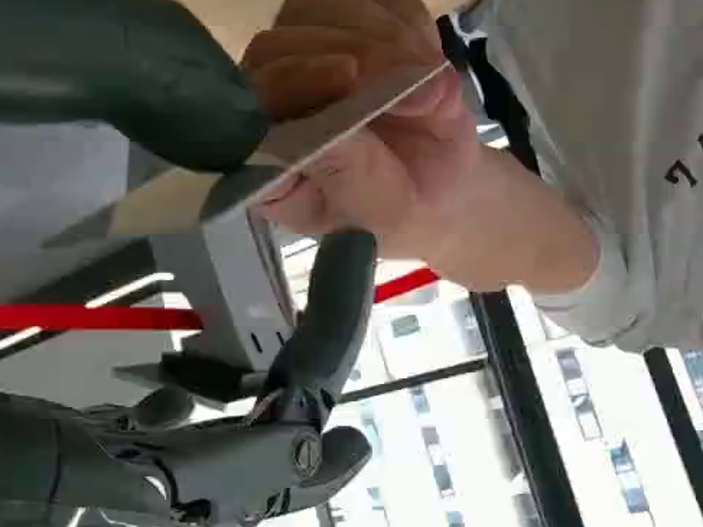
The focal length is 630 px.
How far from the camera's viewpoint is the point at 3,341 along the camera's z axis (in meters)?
3.853

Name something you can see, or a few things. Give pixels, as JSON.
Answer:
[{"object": "card", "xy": [267, 163]}]

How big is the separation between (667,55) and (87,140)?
1940mm

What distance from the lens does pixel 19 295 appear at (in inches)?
144.27

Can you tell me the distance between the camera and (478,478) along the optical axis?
12.259 ft

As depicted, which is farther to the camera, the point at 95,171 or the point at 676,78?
the point at 95,171

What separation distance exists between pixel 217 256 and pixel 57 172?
132.5cm

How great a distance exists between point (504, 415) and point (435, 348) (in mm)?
548

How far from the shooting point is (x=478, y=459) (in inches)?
147.58

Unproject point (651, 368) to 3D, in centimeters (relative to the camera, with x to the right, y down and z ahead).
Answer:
(146.6, 52.7, 331.3)

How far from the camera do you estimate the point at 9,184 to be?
2276 mm

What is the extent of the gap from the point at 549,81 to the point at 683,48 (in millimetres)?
144

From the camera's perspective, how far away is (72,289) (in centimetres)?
363.9

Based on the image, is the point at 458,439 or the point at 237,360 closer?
the point at 237,360

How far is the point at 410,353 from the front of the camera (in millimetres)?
3998

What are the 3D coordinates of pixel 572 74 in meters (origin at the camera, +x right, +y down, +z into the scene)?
(0.257, -0.223, 0.791)

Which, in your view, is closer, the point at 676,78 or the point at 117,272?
the point at 676,78

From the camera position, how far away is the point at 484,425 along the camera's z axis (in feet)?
12.337
